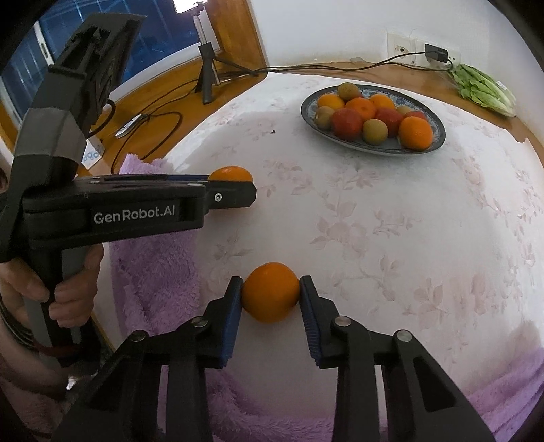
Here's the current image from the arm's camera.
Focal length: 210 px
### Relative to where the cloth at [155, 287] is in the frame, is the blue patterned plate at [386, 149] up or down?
Up

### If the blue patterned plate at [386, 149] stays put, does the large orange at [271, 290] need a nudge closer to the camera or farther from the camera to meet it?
Farther

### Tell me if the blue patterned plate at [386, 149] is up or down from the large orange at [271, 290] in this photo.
Up

